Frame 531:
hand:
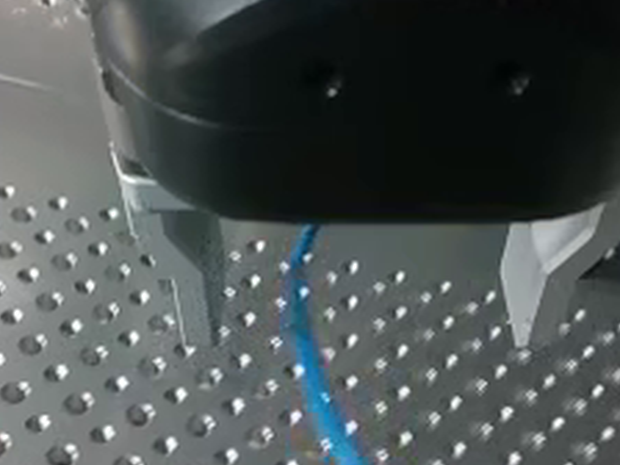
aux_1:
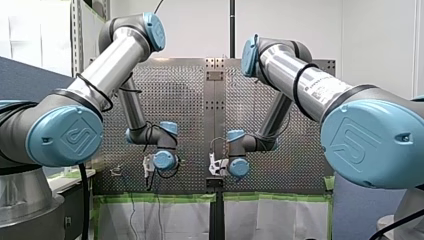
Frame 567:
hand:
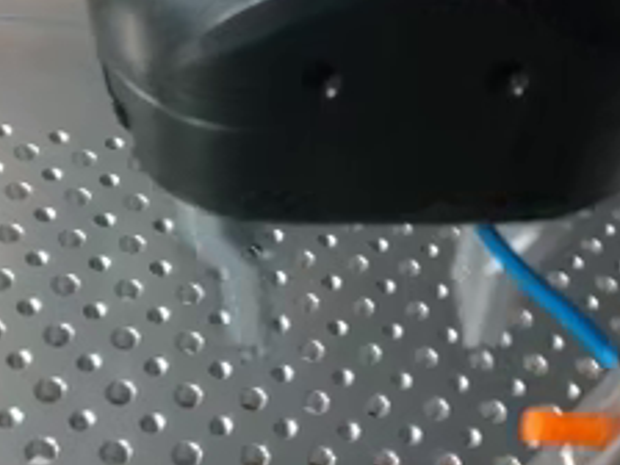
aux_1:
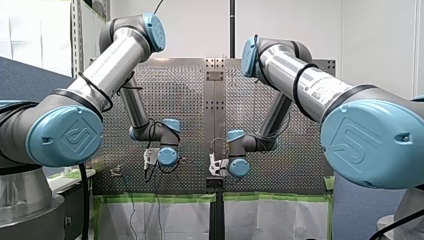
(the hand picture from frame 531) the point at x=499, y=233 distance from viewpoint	38.5 centimetres
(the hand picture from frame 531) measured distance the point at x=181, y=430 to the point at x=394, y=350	9.2 centimetres
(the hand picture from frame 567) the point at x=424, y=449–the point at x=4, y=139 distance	18.6 centimetres
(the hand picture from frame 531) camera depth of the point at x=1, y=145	35.0 centimetres
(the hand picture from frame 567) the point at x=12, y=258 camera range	27.5 centimetres
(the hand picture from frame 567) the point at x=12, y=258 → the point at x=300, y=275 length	9.6 centimetres
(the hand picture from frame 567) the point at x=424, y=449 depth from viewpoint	25.8 centimetres
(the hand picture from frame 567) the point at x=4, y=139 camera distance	31.0 centimetres
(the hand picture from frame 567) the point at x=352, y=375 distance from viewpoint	27.2 centimetres
